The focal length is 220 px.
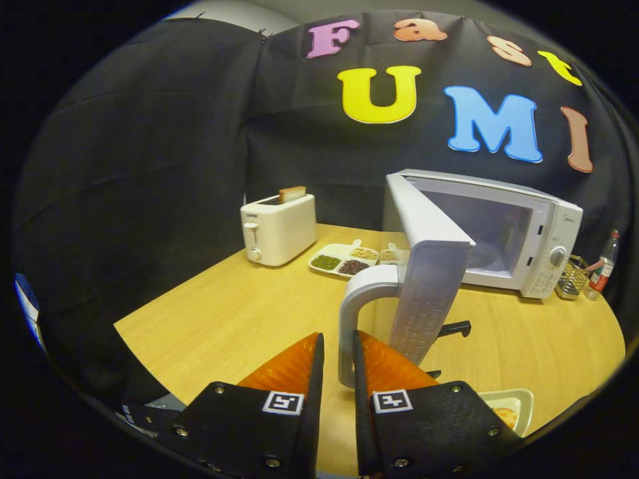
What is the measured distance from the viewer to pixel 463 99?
1.591ft

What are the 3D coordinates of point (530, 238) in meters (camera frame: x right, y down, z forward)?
(0.402, -0.007, 0.288)

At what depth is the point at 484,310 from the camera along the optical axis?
31.7 cm

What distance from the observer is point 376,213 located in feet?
2.621

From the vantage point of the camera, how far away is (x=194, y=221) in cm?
76.8

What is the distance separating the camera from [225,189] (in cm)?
86.5

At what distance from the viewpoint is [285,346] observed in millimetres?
307

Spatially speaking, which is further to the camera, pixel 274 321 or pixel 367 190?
pixel 367 190

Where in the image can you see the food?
(507,416)

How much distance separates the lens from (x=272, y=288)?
466mm

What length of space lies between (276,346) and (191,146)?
0.797 meters

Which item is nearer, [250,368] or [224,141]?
[250,368]

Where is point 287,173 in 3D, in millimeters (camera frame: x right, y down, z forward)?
(-134, -314, 891)

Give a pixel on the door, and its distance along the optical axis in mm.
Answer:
(426,265), 98 mm

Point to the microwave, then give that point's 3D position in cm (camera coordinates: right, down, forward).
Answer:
(512,230), at (42.4, -2.7, 36.3)

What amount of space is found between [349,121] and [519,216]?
0.665 meters

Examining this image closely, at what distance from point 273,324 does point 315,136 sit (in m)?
0.763

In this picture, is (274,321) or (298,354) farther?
(274,321)

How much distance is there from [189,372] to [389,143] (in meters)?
0.881

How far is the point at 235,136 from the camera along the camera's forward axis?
82.3cm
